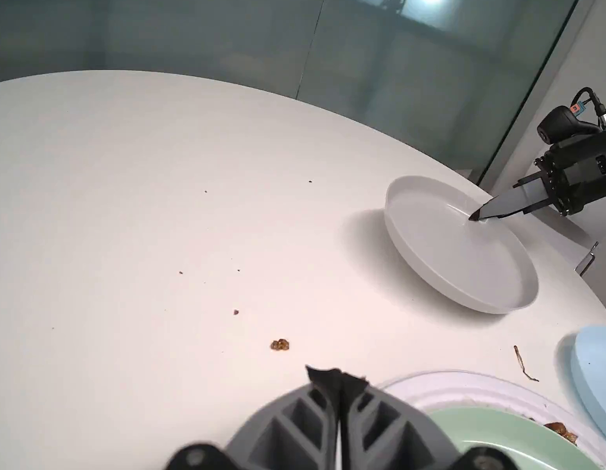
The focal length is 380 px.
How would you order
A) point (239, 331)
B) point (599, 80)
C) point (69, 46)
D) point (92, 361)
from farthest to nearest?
1. point (599, 80)
2. point (69, 46)
3. point (239, 331)
4. point (92, 361)

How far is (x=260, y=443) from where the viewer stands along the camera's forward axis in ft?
0.269

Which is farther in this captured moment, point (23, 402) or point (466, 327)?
point (466, 327)

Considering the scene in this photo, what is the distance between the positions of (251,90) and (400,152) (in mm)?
304

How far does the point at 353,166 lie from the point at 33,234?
1.363 ft

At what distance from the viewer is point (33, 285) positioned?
0.793ft

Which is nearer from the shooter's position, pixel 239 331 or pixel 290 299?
pixel 239 331

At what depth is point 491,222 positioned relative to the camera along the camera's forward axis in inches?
17.65

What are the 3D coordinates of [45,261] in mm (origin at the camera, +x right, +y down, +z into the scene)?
(-182, 16, 262)

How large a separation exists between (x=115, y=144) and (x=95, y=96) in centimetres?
15.3

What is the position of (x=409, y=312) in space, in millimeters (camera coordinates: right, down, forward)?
(93, 66, 323)

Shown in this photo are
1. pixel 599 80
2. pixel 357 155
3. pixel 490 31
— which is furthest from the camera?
pixel 599 80

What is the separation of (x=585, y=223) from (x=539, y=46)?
31.21 inches

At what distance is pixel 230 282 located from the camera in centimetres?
29.5

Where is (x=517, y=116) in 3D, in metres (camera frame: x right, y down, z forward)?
(1.024, -0.591, 1.745)

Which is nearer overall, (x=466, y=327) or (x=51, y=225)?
(x=51, y=225)

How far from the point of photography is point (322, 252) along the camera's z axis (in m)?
0.362

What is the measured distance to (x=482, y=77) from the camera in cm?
139.2

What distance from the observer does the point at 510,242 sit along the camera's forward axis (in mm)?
429

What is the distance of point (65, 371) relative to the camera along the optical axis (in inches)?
7.86

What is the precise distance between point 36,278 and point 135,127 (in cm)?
27.7

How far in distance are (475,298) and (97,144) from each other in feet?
1.361

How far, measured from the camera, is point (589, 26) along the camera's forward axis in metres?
1.436
